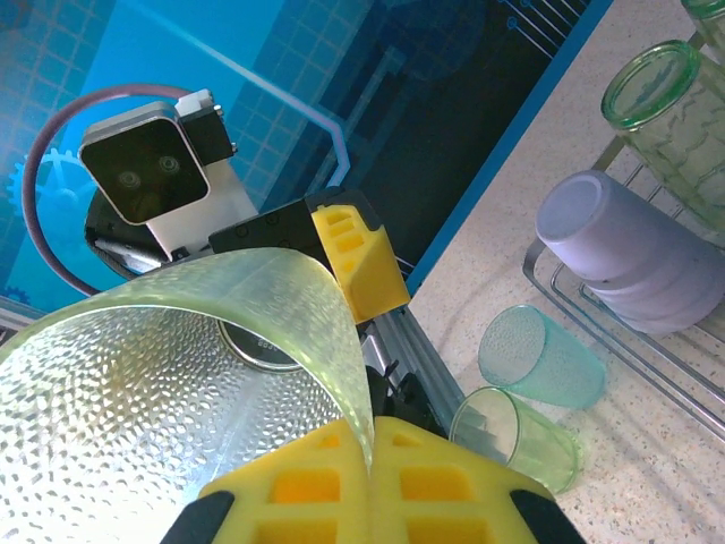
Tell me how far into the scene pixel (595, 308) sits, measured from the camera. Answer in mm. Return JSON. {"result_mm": 445}
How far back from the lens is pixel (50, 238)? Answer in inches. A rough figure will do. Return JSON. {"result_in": 28}
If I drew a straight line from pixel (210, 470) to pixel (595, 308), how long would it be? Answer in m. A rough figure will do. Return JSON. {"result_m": 0.42}
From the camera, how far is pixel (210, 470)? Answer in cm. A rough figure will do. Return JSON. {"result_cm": 13}
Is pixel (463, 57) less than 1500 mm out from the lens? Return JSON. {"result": true}
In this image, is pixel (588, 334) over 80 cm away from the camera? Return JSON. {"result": false}
